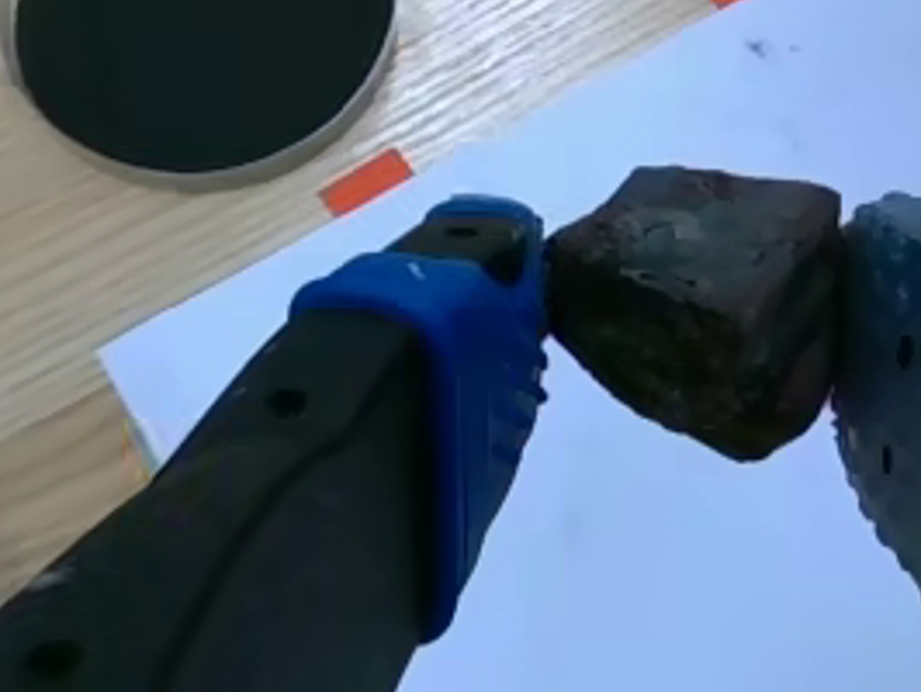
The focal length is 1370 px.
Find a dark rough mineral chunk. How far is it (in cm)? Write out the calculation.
Pixel: (697, 285)
Endpoints: (547, 301), (837, 323)
Apparent span = sqrt((837 - 547)^2 + (323 - 301)^2) = 291 px
Actual span: about 3.0 cm
Depth = focal length * actual span / apparent span = 1370 * 3.0 / 291 = 14.1 cm
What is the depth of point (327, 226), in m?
0.300
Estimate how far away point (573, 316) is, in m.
0.144
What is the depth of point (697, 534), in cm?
28.8
